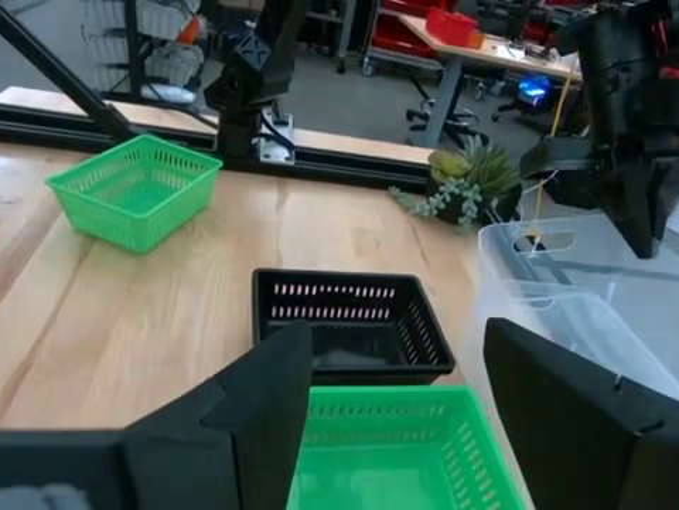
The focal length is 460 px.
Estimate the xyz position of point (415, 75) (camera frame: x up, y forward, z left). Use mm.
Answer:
(1768, 4500, -749)

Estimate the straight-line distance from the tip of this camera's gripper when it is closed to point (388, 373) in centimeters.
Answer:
24.6

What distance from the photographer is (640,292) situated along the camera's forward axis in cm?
38.3

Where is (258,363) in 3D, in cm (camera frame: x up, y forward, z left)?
(-1.9, 8.0, 1.4)

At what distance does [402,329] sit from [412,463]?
12.8 cm

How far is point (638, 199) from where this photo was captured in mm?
359

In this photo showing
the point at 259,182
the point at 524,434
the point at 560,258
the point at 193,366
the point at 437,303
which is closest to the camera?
the point at 524,434

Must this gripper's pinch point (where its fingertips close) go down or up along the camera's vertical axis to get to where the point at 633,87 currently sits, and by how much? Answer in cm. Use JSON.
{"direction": "up", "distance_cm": 15.2}

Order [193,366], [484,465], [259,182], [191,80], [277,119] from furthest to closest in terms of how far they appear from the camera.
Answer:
1. [191,80]
2. [277,119]
3. [259,182]
4. [193,366]
5. [484,465]

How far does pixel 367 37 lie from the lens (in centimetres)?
439.0

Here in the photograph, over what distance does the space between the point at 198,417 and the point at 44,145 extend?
2.201ft

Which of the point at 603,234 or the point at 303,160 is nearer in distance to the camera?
the point at 603,234

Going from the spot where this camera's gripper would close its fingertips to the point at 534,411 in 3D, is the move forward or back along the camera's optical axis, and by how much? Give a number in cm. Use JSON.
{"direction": "back", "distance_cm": 2.7}

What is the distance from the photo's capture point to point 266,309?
415 mm

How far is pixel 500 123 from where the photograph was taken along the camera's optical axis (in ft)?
12.035

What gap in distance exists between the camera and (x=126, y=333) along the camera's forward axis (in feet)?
1.281

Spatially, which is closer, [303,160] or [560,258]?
[560,258]

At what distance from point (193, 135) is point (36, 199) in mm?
227

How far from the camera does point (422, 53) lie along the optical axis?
4.401m

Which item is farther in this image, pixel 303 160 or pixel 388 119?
pixel 388 119

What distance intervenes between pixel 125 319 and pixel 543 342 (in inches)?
15.27

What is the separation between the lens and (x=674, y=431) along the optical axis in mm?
56

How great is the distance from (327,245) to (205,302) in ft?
0.549

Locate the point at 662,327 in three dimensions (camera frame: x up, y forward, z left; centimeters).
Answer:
(-5.9, 35.8, -26.1)

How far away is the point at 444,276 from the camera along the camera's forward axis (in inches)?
21.33

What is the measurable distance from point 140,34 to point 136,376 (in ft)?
8.870

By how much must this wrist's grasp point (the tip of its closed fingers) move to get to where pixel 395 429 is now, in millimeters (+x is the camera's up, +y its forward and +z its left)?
(-110, 228, -28)
